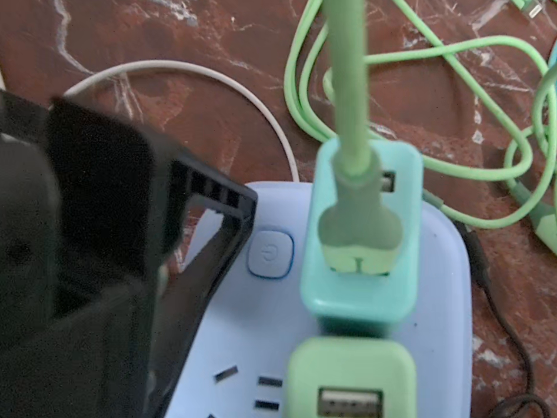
pixel [509, 355] depth from viewpoint:
0.159 metres
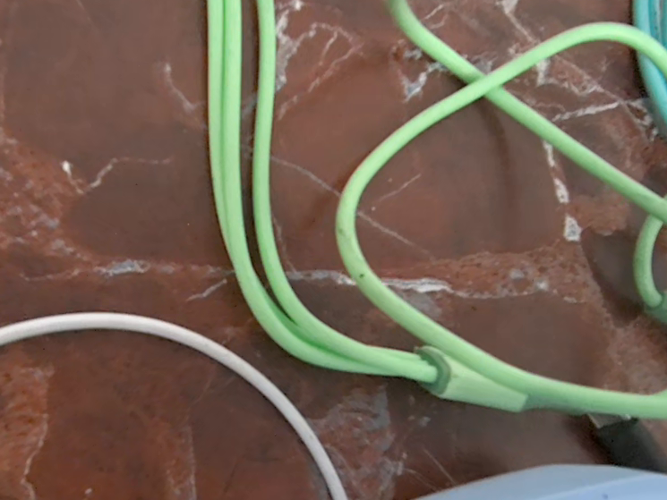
pixel [240, 413] depth from viewpoint:
0.124 metres
